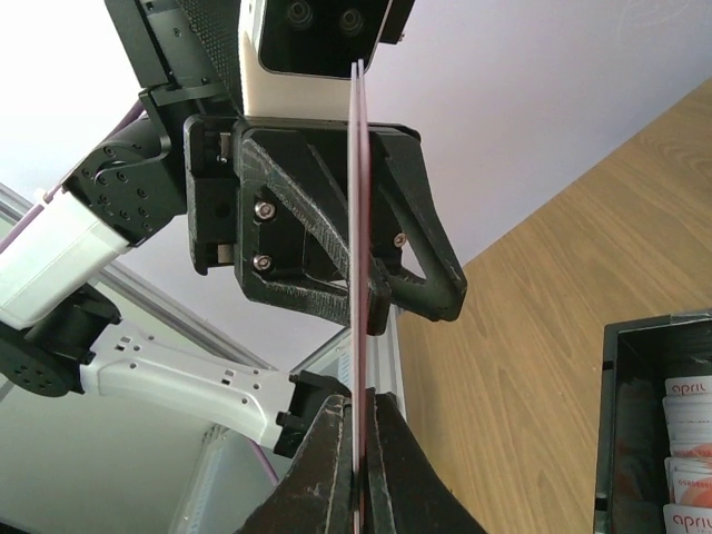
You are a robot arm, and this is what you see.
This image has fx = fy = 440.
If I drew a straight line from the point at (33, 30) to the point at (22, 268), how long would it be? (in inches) 15in
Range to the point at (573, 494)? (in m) 0.33m
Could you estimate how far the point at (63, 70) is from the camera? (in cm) 55cm
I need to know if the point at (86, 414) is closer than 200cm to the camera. yes
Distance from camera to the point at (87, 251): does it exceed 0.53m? no
